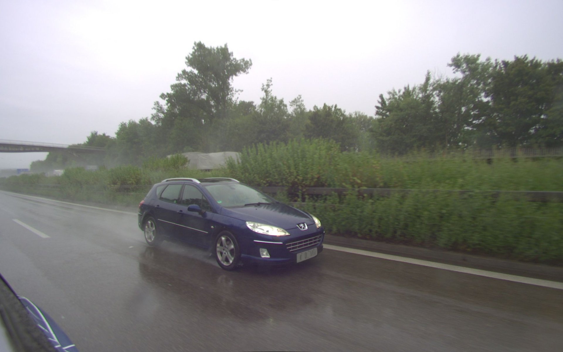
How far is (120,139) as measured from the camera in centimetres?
7894

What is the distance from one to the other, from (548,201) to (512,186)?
0.61 meters

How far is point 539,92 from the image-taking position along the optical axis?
2078 cm

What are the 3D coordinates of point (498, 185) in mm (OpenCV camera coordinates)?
(4136, 185, 5466)

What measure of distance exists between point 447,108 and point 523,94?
5356 millimetres

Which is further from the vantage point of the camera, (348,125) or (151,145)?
(151,145)

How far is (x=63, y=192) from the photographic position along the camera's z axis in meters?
23.6

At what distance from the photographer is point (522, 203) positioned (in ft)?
16.1

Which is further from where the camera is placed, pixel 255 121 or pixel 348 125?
pixel 255 121

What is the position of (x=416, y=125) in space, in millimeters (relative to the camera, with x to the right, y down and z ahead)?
(12575, -4381, 26475)

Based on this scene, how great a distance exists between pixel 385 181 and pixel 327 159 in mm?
1770

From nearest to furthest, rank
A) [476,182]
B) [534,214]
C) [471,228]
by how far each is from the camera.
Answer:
[534,214]
[471,228]
[476,182]

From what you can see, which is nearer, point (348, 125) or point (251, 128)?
point (348, 125)

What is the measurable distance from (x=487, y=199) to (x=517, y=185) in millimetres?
948

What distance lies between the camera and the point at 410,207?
6051 mm

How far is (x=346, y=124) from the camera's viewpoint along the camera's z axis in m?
35.8

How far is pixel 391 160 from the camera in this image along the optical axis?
7266 millimetres

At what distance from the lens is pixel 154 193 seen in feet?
21.8

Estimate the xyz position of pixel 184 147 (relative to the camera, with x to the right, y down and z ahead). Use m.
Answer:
(-18.84, -5.35, 59.07)

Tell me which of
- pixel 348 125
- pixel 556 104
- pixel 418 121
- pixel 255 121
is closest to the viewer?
pixel 556 104

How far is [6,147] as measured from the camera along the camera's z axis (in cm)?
7445

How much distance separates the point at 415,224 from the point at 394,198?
27.4 inches

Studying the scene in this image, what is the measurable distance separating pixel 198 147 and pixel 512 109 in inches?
1961
